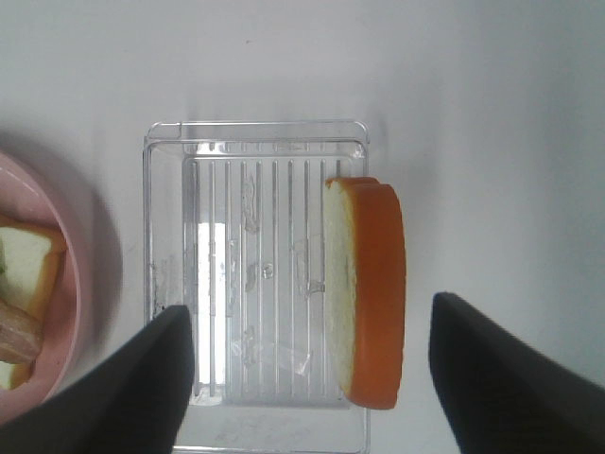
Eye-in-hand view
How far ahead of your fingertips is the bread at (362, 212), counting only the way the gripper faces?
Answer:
7.4 cm
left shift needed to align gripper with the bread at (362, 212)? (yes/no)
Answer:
no
